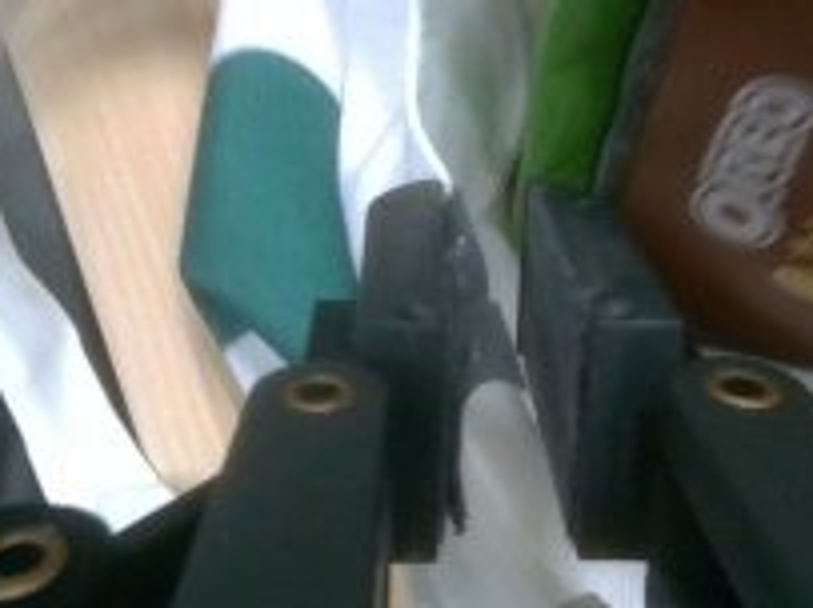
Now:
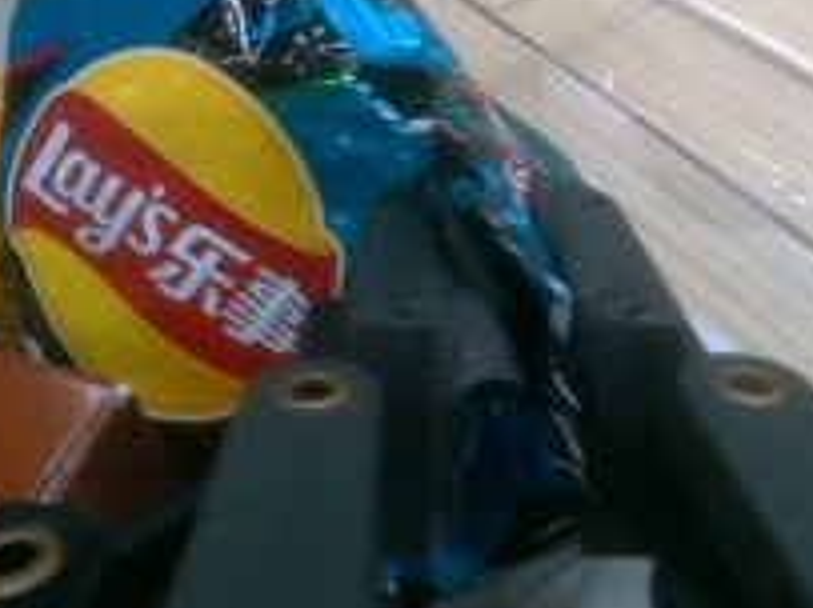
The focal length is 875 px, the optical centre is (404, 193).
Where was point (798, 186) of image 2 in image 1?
out of view
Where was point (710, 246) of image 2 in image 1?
out of view
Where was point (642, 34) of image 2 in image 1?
out of view
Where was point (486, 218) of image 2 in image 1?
moved
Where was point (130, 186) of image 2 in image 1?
out of view
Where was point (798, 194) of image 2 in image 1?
out of view
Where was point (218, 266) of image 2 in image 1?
out of view
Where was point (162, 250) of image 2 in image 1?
out of view
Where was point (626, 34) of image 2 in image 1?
out of view
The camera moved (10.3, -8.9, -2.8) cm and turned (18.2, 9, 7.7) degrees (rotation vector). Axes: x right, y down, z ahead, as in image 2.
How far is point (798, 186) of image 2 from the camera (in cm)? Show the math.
Same point in image 1: out of view, so can't triangulate
Depth ≈ 33.9 cm
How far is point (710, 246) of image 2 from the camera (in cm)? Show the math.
Same point in image 1: out of view, so can't triangulate
Depth ≈ 32.0 cm
